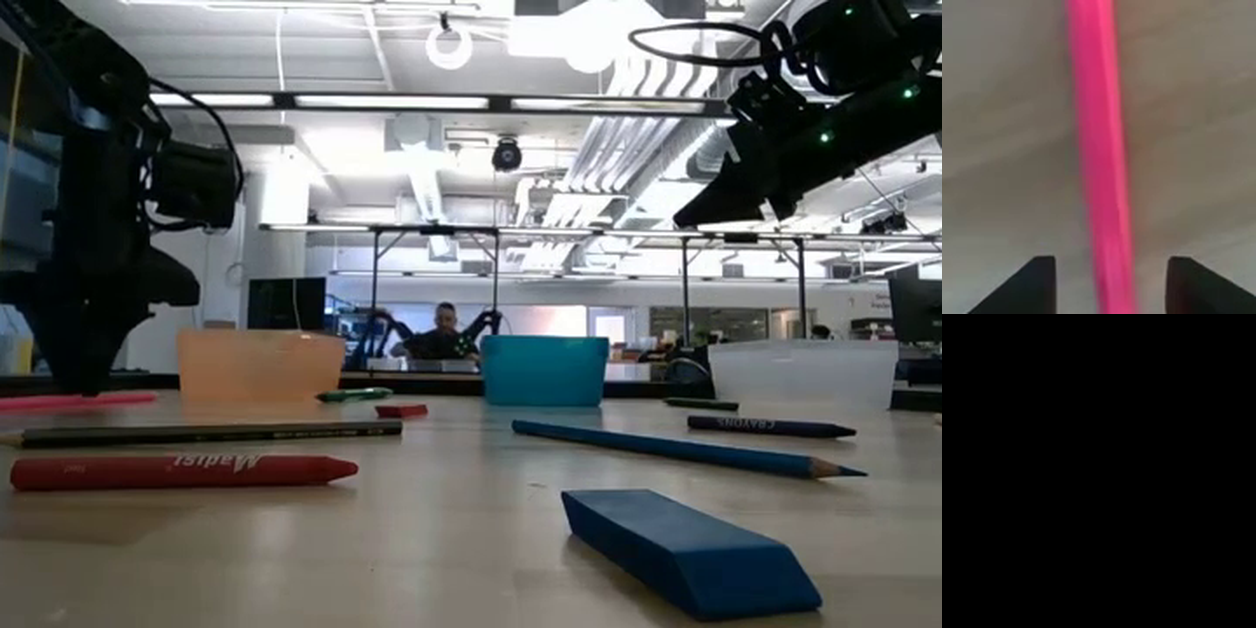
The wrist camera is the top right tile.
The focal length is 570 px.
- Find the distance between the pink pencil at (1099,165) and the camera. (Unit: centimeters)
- 10.9 centimeters.
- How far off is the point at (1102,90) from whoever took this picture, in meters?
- 0.104 meters.
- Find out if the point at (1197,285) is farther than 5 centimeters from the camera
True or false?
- True.
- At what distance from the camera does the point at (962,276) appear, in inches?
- 4.6 inches.
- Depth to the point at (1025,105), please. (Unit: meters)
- 0.106 meters.
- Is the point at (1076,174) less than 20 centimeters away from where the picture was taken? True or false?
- True.
